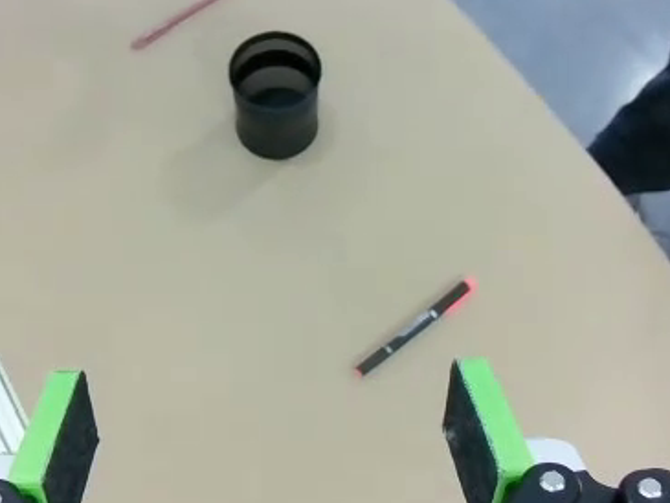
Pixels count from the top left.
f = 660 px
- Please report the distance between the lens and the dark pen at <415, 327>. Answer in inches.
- around 23.3in
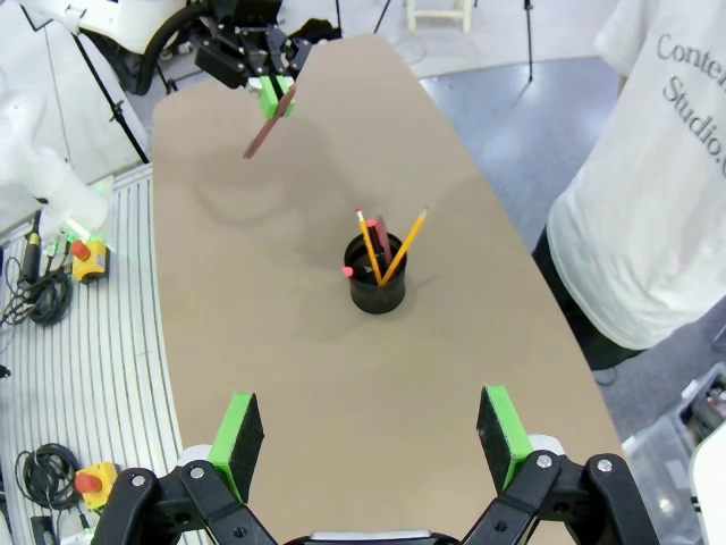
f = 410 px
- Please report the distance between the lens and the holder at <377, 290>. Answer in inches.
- around 21.0in
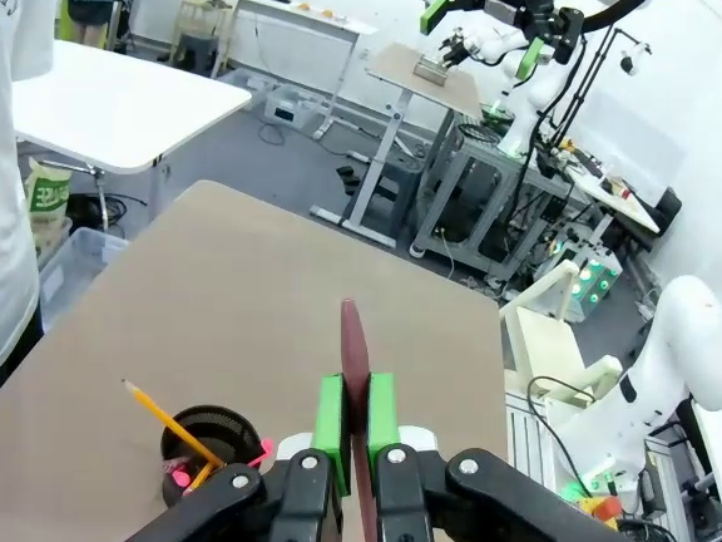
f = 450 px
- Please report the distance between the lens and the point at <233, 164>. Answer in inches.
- around 111.9in
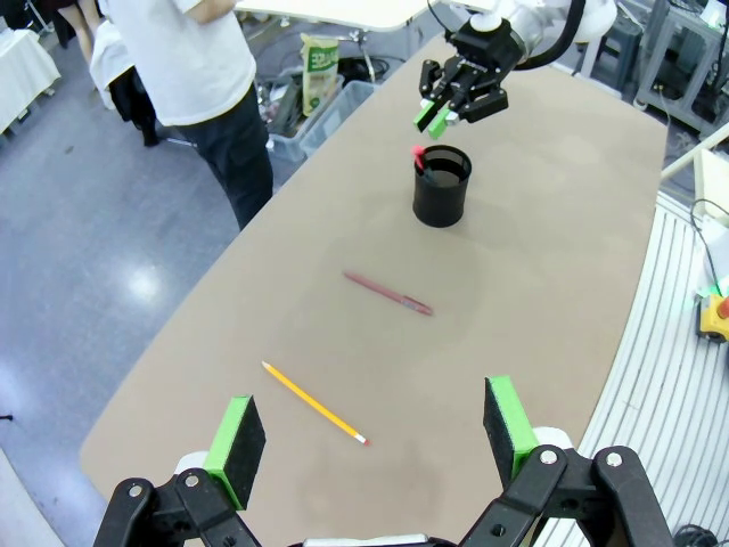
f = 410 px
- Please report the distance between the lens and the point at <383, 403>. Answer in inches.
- around 20.7in
